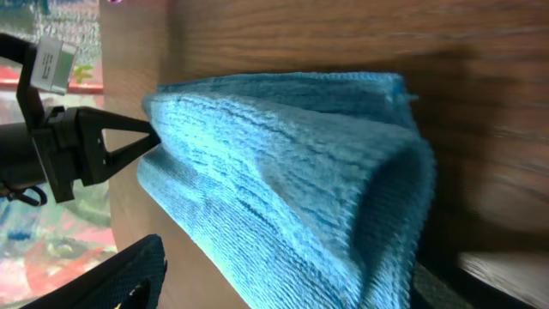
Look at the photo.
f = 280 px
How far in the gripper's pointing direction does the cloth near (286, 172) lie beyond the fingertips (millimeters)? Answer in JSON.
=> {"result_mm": 13}
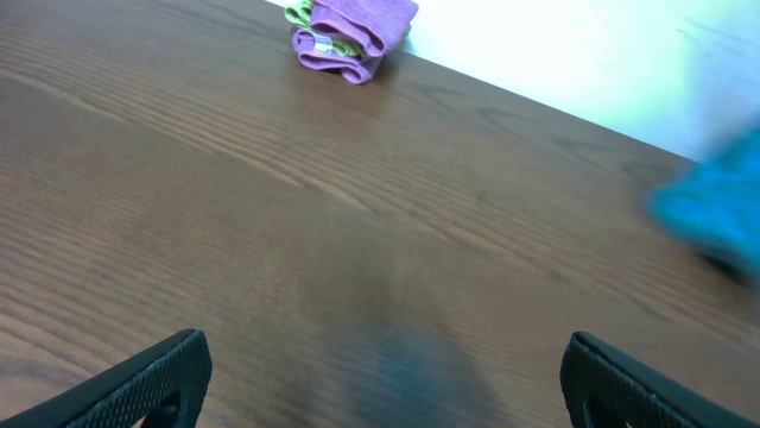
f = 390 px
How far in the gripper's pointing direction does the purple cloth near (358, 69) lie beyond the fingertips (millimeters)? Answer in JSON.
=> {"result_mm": 415}
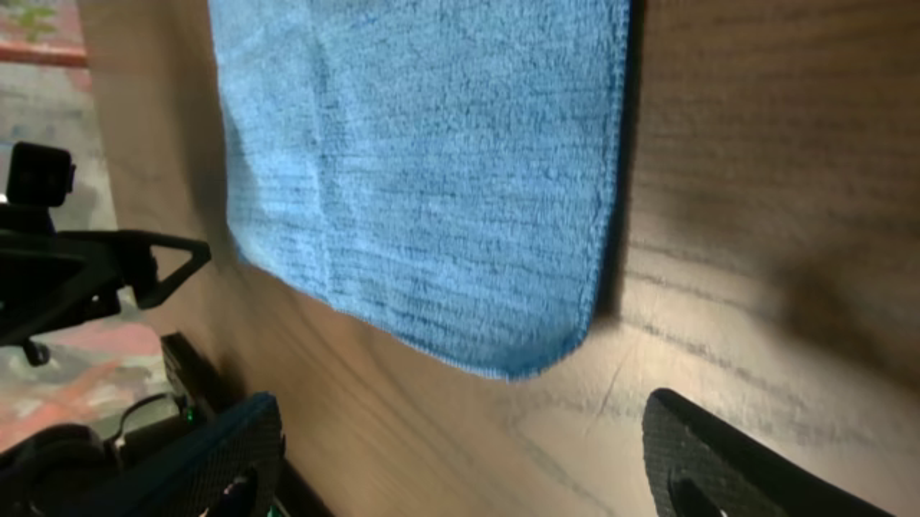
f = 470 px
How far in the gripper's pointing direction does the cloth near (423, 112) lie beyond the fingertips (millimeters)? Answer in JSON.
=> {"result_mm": 103}
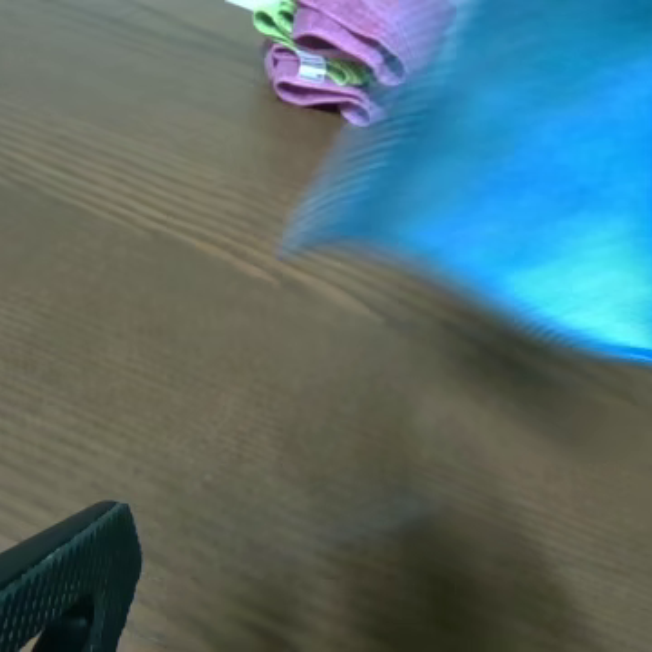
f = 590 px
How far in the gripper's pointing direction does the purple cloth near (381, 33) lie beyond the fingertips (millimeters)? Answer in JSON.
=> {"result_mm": 389}
